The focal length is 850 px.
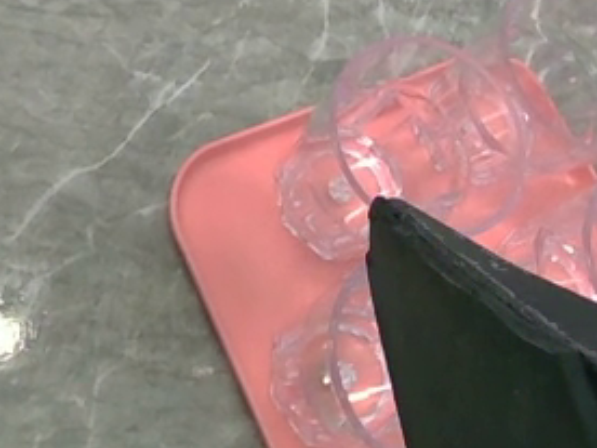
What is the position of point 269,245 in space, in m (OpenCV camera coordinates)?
(-0.014, 0.009, 0.400)

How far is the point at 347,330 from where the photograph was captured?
0.40 metres

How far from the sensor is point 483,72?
0.47 metres

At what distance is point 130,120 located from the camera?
39.3 centimetres

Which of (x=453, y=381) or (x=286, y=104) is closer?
(x=453, y=381)

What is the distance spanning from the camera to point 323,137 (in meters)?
0.42

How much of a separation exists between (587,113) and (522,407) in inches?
16.75

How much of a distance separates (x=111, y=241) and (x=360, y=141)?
0.439 ft

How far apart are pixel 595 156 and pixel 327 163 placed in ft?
0.52

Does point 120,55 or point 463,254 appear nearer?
point 463,254

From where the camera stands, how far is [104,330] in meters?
0.37

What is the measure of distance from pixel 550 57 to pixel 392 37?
9.3cm

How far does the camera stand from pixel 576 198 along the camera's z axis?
1.540 feet

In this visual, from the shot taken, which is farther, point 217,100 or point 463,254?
point 217,100

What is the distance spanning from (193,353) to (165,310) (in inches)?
0.88

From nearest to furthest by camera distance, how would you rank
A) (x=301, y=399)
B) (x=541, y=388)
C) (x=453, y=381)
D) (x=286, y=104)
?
(x=541, y=388) < (x=453, y=381) < (x=301, y=399) < (x=286, y=104)

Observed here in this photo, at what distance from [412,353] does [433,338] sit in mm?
11

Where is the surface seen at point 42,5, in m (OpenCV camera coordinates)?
(-0.124, -0.105, 0.390)

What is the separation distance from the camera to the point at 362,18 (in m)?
0.46

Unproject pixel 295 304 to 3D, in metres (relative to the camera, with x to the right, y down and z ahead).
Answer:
(-0.003, 0.036, 0.399)

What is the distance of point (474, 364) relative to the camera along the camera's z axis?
0.351 feet

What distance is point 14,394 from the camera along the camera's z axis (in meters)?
0.35

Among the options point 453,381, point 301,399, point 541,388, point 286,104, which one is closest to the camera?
point 541,388
